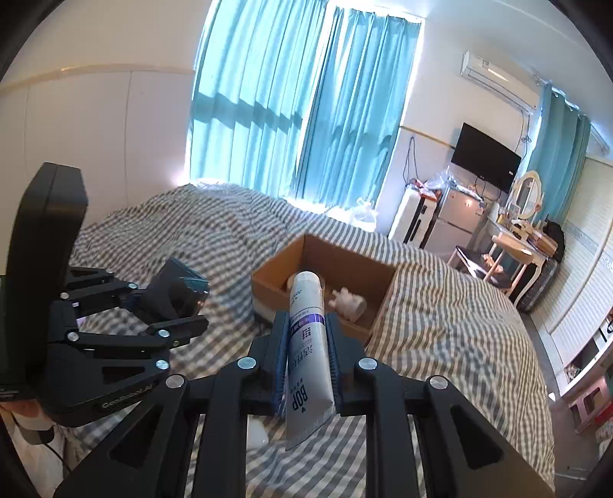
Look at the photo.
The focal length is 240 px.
The point at <241, 154> sits 142.4 centimetres from the camera.
The point at <165, 279> sits 17.2 centimetres from the camera.
The point at <203, 318> sits 16.6 centimetres from the camera.
The point at <262, 162> sits 172.1 centimetres from the camera.
The point at <143, 275> sits 38.2 centimetres from the camera.
The point at <193, 133> sits 94.0 centimetres from the camera.
The camera sees the point at <305, 54> at a depth of 147.7 centimetres.
In the real scene, the point at <241, 154> and the point at <165, 279> are separated by 146.8 centimetres, point to point.
